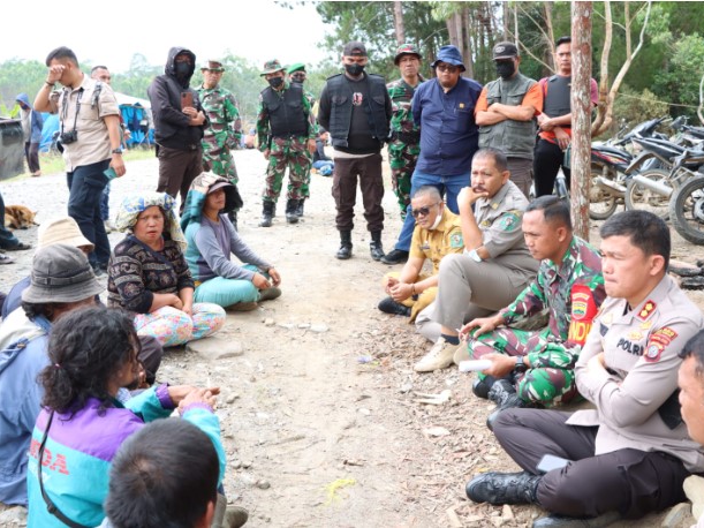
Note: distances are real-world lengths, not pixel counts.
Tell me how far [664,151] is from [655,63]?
12.3m

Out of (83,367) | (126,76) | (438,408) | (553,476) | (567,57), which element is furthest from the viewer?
(126,76)

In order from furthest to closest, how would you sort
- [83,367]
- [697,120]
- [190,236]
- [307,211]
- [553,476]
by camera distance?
1. [697,120]
2. [307,211]
3. [190,236]
4. [553,476]
5. [83,367]

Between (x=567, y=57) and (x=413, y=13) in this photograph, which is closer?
(x=567, y=57)

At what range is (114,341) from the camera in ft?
7.72

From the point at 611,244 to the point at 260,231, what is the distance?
6.43 m

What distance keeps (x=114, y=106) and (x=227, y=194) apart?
59.7 inches

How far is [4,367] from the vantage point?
2.82m

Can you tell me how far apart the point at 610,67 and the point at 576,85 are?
53.2 feet

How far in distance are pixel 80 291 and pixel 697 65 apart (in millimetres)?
18693

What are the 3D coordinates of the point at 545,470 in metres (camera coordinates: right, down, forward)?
(0.81, 0.86, 2.89)

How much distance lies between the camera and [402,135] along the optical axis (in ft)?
23.9

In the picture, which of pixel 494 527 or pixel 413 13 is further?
pixel 413 13

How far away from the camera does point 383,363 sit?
490 centimetres

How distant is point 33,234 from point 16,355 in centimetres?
657

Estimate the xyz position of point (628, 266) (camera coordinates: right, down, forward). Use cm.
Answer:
(110, 1, 276)

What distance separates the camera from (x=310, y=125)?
29.5 ft

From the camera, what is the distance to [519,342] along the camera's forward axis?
158 inches

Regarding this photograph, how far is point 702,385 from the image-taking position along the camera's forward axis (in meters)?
1.83

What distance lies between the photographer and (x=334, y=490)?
334 cm

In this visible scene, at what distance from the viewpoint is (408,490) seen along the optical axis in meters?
3.34

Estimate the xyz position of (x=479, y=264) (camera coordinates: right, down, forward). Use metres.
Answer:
(0.84, 0.00, 4.56)

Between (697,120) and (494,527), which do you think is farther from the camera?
(697,120)
